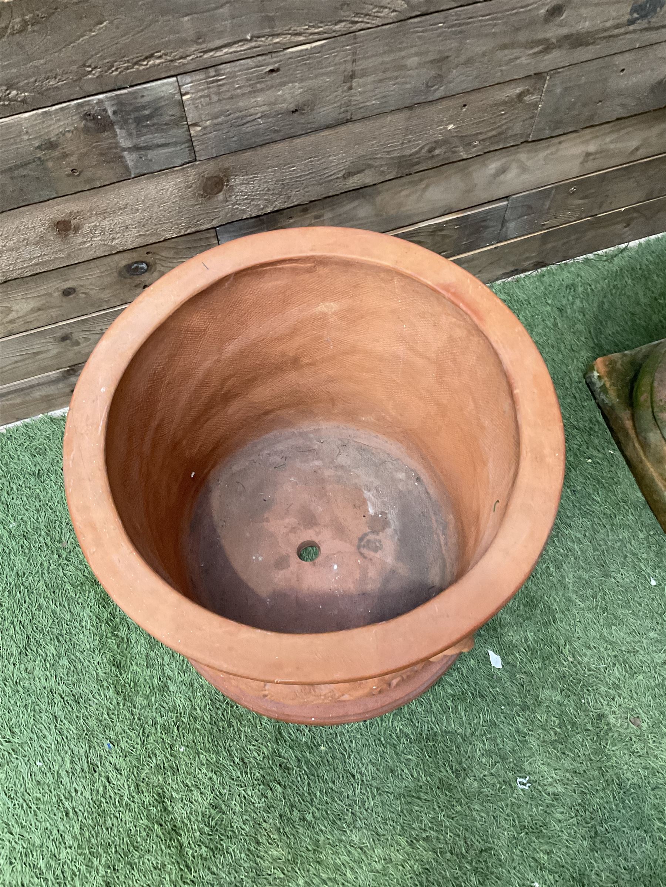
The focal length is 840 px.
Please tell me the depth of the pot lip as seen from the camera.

77.5 centimeters.

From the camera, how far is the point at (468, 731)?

112.4 centimeters.

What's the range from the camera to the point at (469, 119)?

115.4 centimeters.

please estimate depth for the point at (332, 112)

107.1 centimeters.

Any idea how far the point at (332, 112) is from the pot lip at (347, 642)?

67.6 centimeters.

